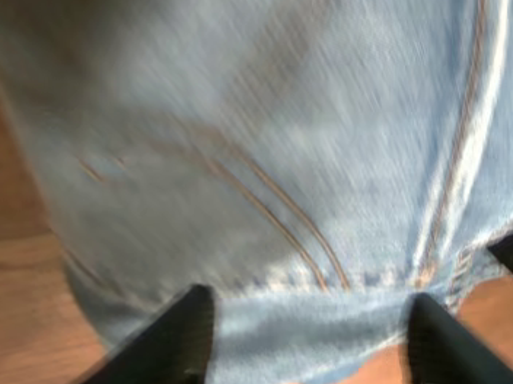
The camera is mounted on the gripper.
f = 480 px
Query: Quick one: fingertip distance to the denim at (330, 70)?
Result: approx. 9.7 cm
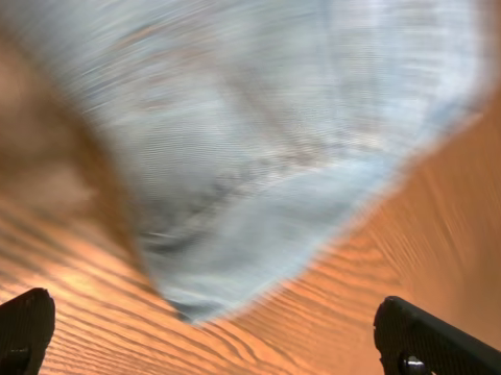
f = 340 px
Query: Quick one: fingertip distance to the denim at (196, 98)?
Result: approx. 10.9 cm
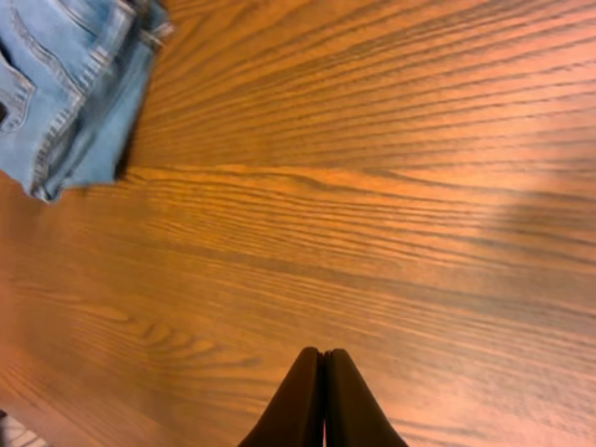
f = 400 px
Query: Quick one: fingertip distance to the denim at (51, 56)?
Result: approx. 41.8 cm
